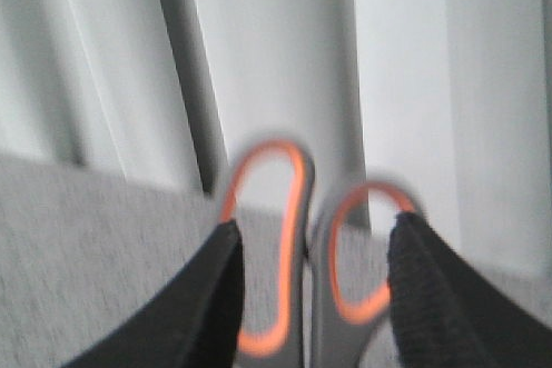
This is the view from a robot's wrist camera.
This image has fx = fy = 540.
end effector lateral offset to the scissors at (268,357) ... left by 1.6 centimeters
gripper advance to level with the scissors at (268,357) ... 3.8 centimeters
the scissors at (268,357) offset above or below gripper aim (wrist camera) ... down by 6.5 centimeters
